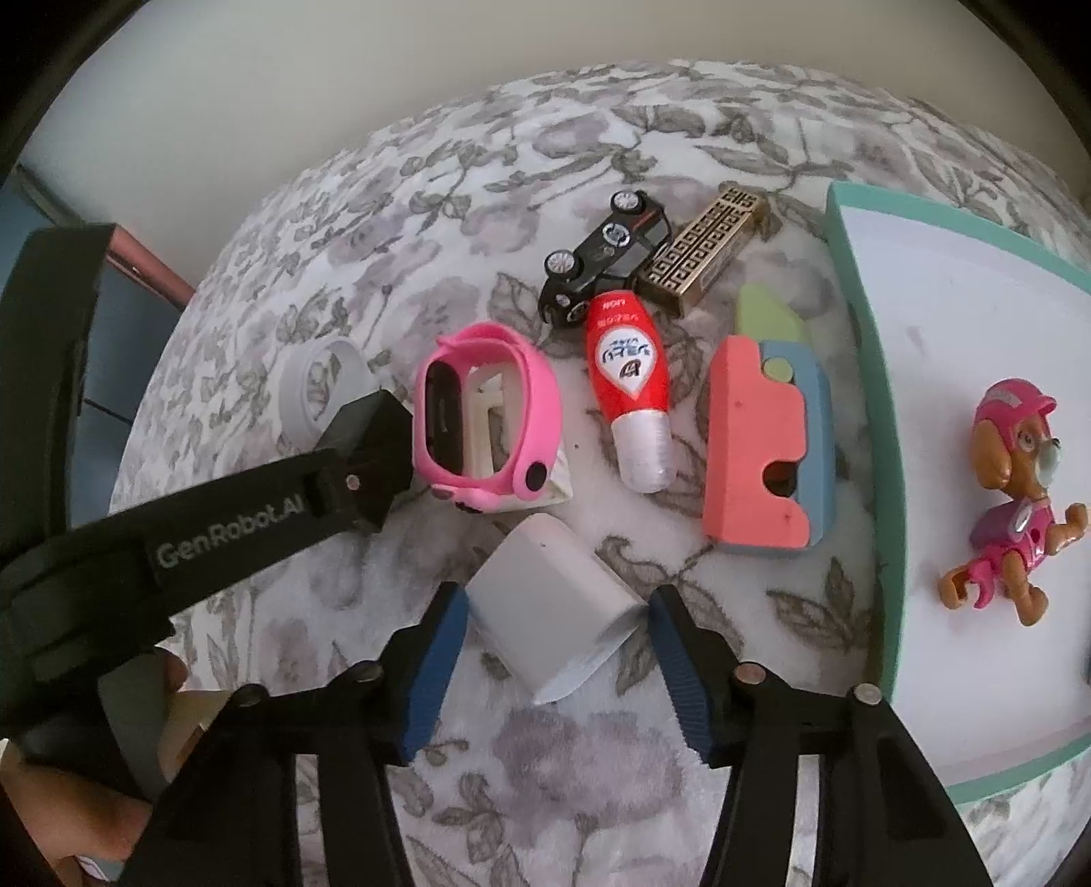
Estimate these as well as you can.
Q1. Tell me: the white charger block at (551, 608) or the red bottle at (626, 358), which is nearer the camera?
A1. The white charger block

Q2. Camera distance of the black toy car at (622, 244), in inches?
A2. 5.7 in

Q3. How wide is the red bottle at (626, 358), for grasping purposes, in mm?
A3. 25 mm

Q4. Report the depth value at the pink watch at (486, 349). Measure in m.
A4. 0.131 m

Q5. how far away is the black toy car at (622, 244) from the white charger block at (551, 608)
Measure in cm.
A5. 13.4 cm

